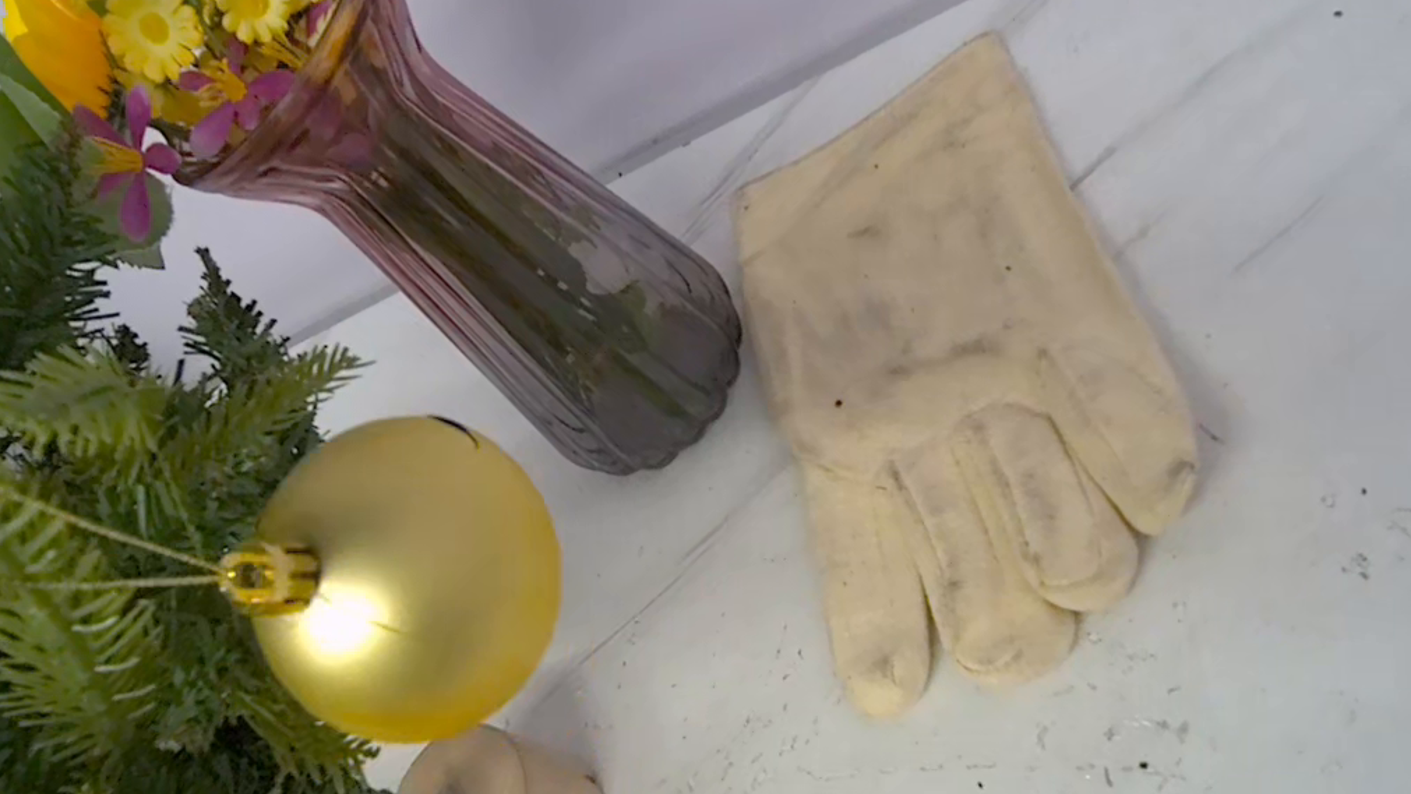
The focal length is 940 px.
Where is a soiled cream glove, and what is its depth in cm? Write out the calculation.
Location: (972, 388)
Opposite edges: (776, 418), (1145, 322)
Span in pixels = √((1145 - 776)² + (418 - 322)²) = 381 px
Actual span ≈ 13.5 cm
Distance from the camera = focal length · actual span / span in pixels = 940 · 13.5 / 381 = 33.3 cm
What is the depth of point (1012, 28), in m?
0.400
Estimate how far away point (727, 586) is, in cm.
38.3
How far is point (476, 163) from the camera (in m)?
0.323
